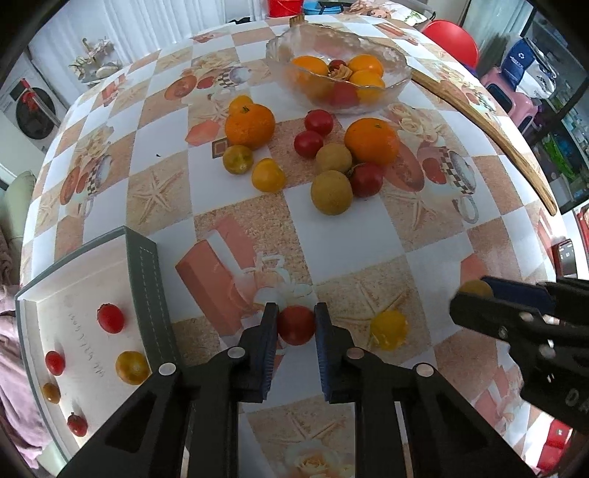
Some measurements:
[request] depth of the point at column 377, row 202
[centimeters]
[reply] The depth is 14.8 cm.
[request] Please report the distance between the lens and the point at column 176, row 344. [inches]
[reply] Approximately 4.8 in.
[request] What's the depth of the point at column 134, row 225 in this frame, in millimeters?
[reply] Maybe 143 mm.
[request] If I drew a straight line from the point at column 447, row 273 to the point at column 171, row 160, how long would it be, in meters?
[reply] Straight line: 0.230 m.
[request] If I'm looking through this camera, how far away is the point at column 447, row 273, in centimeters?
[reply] The camera is 13.5 cm from the point at column 447, row 273.
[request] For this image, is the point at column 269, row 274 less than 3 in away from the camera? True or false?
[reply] False
